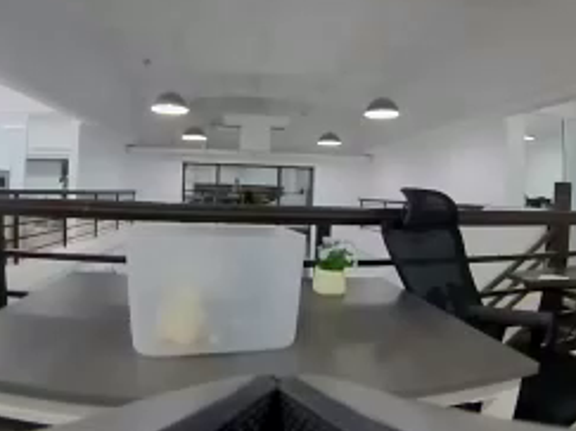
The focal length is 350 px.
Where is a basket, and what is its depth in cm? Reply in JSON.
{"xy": [212, 285], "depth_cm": 64.9}
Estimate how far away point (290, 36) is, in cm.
446.9
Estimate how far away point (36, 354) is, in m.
0.580
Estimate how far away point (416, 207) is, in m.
1.273
